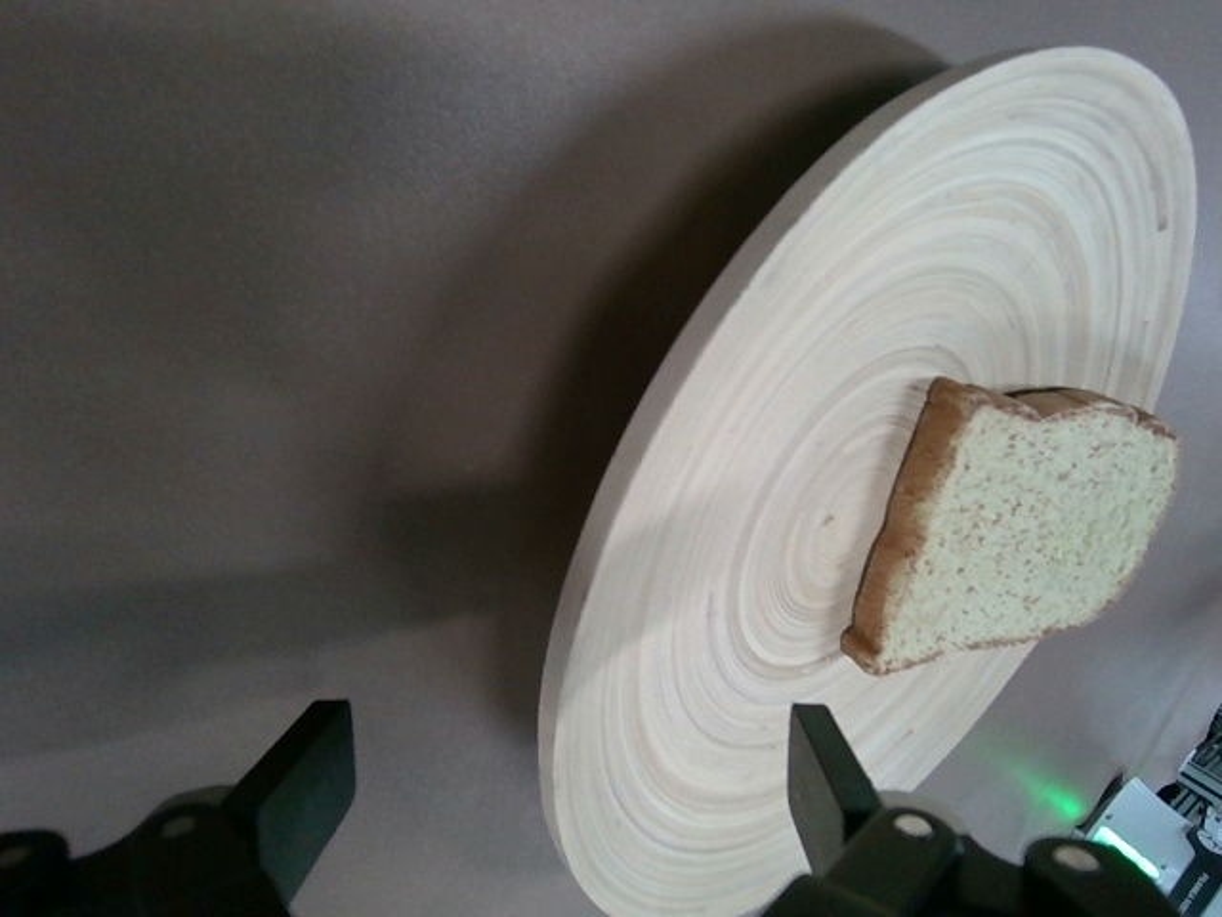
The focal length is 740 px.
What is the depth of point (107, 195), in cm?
11.3
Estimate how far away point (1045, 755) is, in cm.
70.0
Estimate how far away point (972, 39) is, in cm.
22.2
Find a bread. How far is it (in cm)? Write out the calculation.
Position in the image: (1022, 526)
Edge pixels: (976, 648), (1069, 387)
Span in the image = sqrt((1069 - 976)**2 + (648 - 387)**2) = 277 px
Real span ~ 11.2 cm
Distance = focal length * real span / span in the image = 740 * 11.2 / 277 = 29.9 cm
